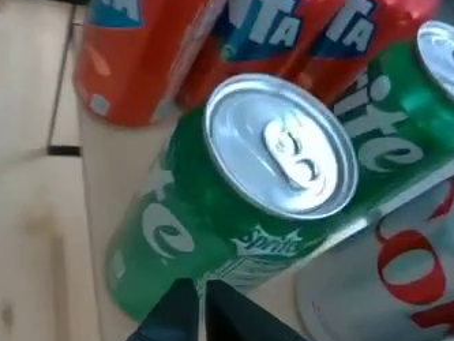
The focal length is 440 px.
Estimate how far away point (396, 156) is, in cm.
21.2
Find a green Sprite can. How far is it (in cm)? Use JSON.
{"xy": [417, 108], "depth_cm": 19.4}
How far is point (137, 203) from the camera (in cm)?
17.1
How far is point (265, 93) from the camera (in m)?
0.145
